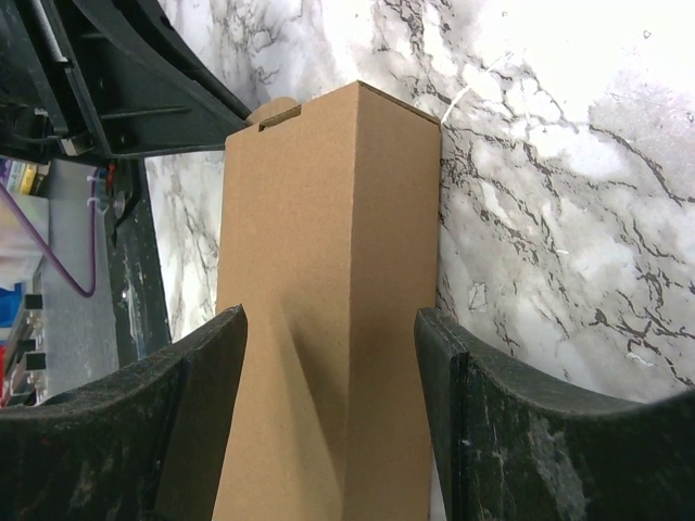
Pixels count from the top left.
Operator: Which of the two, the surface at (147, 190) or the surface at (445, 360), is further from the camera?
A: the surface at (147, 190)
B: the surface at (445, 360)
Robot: A
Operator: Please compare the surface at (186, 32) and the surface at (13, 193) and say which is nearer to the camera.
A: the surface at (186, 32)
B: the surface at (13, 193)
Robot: A
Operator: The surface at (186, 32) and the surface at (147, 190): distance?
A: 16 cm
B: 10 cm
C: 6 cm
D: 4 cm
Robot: A
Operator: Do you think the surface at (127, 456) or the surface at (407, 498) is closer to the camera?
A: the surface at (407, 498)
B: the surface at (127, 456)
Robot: B
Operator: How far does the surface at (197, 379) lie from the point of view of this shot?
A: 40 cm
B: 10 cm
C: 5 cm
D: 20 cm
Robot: B
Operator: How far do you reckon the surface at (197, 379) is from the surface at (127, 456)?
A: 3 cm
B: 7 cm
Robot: A
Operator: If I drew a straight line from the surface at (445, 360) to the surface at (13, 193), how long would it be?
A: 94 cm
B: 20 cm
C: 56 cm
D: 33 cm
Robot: A
